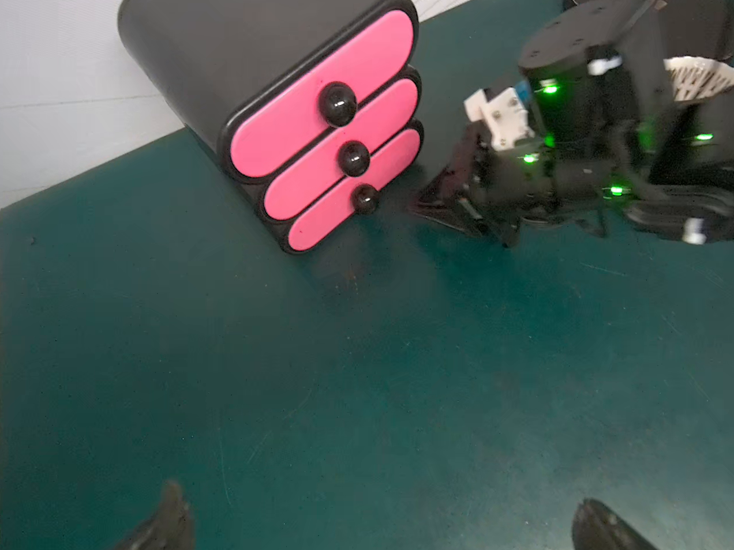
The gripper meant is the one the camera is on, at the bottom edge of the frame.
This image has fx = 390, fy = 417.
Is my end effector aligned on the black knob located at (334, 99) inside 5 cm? No
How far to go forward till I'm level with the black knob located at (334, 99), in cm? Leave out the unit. 25.4
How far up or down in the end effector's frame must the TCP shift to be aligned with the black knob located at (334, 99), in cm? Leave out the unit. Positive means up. 8.4
